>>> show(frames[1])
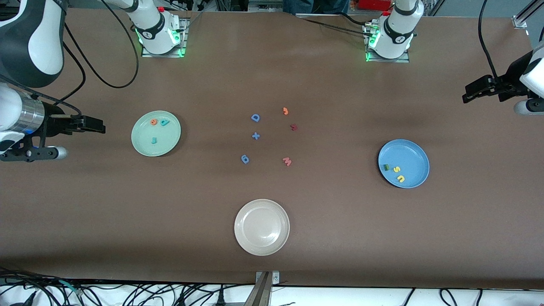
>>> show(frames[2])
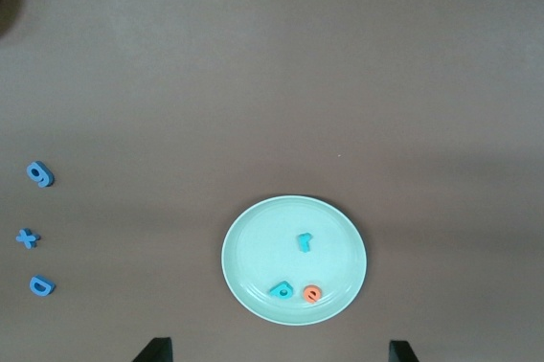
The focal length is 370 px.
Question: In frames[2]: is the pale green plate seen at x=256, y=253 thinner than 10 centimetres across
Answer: no

